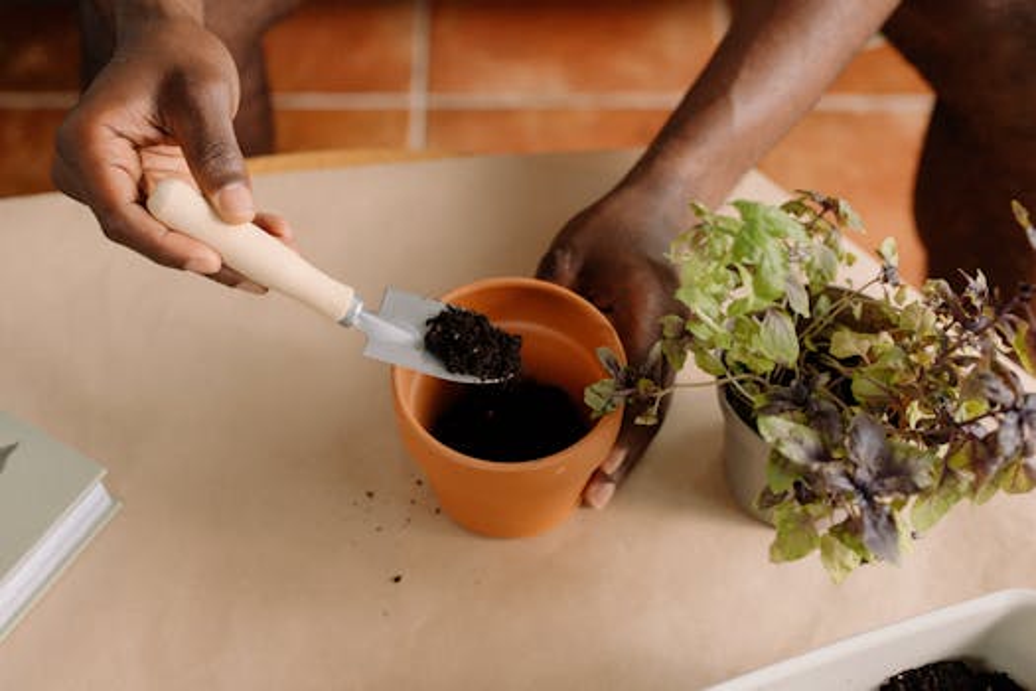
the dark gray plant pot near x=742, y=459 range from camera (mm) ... 842
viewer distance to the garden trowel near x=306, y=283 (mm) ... 814
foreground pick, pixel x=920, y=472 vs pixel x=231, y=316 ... pixel x=920, y=472
